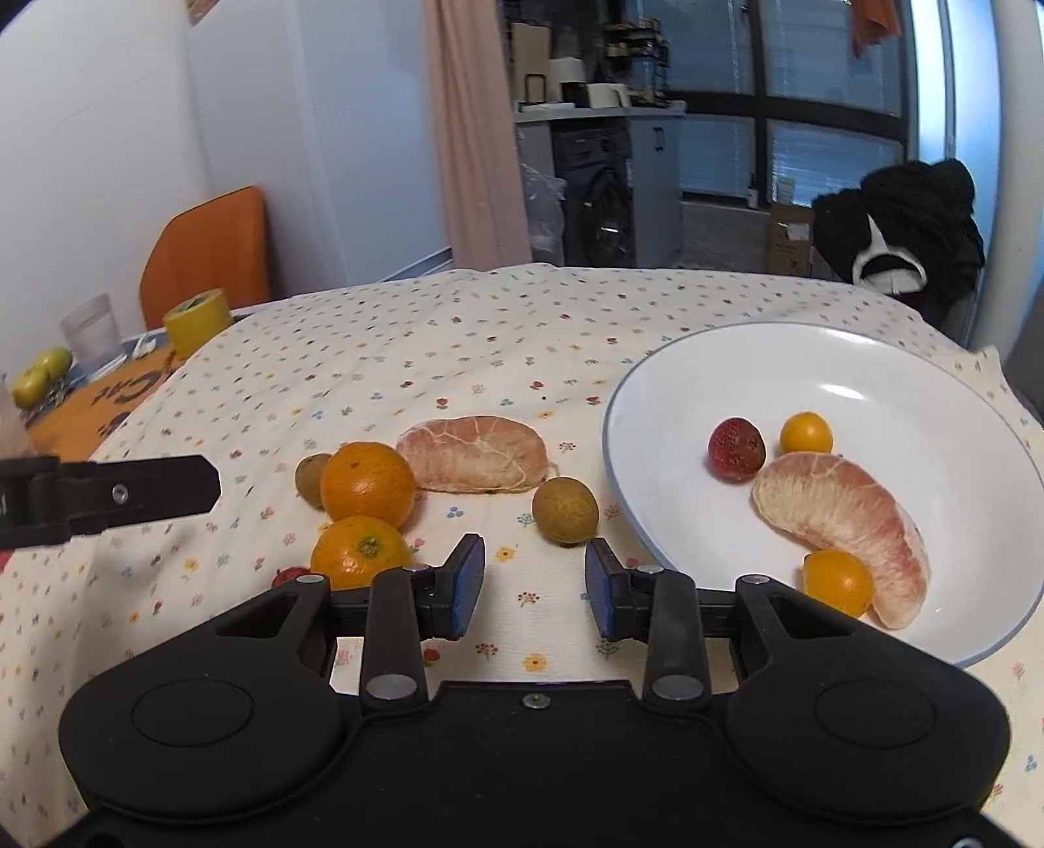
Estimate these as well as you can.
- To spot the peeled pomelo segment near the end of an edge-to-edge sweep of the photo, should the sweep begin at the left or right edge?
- left
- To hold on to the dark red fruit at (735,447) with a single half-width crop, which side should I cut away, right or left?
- left
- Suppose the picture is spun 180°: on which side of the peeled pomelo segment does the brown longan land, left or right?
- right
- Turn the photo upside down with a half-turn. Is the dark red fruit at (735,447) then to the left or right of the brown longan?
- left
